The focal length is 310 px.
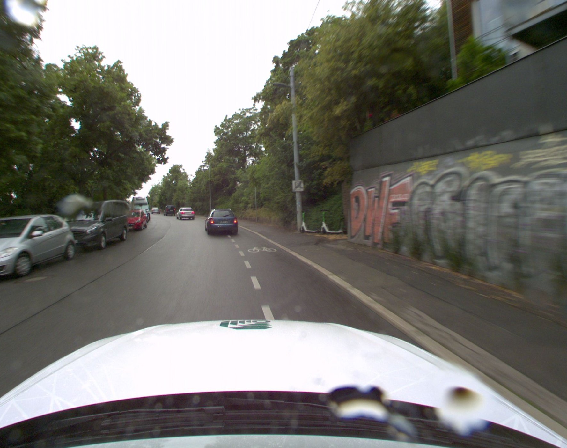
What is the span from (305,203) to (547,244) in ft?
49.6

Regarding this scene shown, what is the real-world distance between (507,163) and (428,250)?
2467mm

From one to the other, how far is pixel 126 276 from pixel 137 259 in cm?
256

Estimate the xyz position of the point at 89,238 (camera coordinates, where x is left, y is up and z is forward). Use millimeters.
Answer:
(7811, -611, 11461)

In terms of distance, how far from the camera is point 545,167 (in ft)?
16.3

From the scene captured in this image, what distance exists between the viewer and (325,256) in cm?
876

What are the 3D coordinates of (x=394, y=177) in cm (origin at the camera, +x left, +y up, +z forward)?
(-295, 130, 897)

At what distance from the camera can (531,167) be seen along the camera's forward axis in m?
5.17

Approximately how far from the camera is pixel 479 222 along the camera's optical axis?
6126mm

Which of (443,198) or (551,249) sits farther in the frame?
(443,198)

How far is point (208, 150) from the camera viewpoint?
51190 millimetres

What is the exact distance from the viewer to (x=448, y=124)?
679 cm

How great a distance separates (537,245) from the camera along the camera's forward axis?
4.98m

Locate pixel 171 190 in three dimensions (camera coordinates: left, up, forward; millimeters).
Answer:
(25364, 7363, 65697)

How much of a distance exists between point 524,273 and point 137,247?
11842mm

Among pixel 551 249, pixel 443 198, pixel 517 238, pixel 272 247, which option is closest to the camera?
pixel 551 249

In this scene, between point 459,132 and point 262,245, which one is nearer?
point 459,132

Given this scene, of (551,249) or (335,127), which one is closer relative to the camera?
(551,249)

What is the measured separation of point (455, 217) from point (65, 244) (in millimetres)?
10871

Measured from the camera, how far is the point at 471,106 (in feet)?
20.3

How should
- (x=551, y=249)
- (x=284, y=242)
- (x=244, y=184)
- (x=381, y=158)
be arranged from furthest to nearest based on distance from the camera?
(x=244, y=184), (x=284, y=242), (x=381, y=158), (x=551, y=249)

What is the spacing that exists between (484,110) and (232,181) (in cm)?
3634

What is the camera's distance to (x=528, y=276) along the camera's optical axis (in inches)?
204
